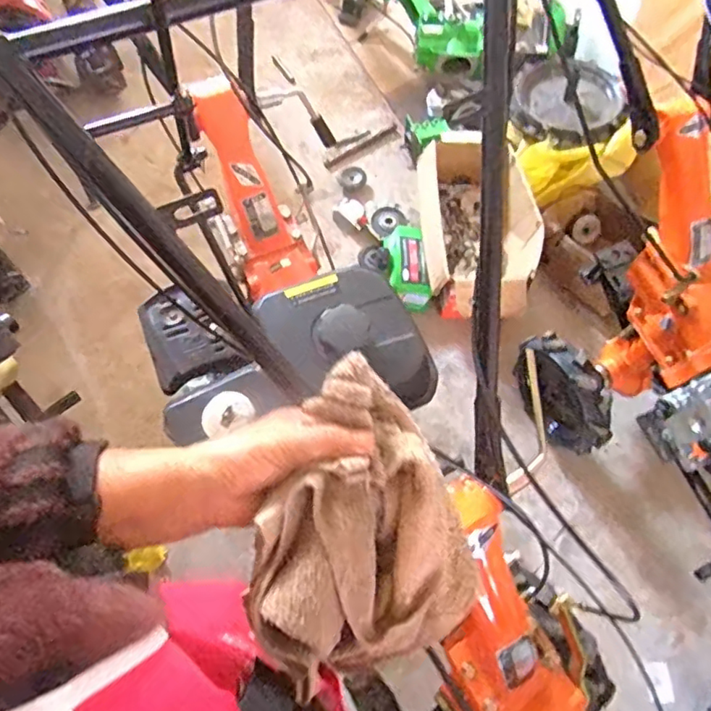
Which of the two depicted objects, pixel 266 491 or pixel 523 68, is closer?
pixel 266 491

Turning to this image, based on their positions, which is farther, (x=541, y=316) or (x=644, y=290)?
(x=541, y=316)

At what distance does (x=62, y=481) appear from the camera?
0.330m

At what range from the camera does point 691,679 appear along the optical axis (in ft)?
4.254

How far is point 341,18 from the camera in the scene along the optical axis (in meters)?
2.196

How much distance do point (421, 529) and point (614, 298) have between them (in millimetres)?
1073

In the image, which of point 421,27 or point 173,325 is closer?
point 173,325

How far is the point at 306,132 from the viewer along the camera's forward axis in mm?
1954

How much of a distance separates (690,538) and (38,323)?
6.022 ft

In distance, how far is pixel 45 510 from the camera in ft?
1.058

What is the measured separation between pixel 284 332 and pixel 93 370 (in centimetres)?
98.6

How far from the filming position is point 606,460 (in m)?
1.537

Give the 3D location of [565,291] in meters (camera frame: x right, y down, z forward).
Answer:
(0.630, -0.192, 1.703)

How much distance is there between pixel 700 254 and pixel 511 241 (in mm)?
654

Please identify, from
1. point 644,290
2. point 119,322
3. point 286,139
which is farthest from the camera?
point 286,139

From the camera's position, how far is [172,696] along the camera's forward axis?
0.252 meters

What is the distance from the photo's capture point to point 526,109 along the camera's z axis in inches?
68.46

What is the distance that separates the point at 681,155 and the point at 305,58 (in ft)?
5.165

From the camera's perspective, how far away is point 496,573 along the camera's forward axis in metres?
0.687

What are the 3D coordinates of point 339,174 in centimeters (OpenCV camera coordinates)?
(-5.0, -58.4, 183.9)

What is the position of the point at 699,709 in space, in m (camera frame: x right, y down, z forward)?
(0.756, 0.779, 1.250)

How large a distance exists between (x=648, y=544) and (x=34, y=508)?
1.538m

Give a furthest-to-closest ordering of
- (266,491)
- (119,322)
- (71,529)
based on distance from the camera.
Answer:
1. (119,322)
2. (266,491)
3. (71,529)
